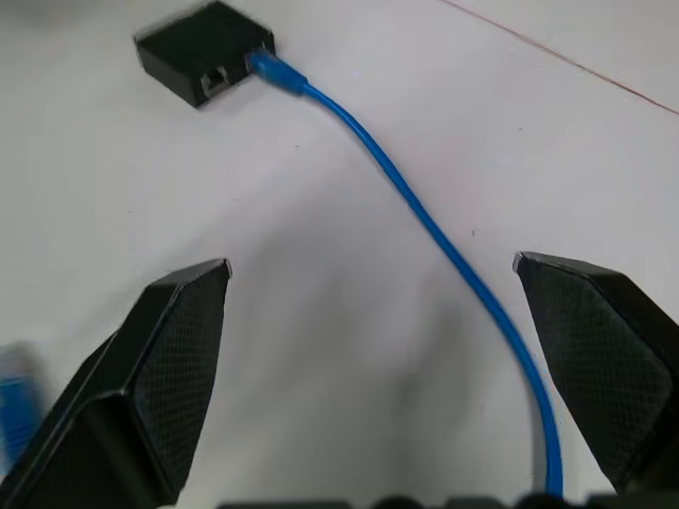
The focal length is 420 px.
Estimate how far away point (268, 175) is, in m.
0.188
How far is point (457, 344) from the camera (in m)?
0.152
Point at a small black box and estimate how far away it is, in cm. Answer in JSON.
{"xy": [175, 50], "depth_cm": 20.5}
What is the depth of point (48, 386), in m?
0.139
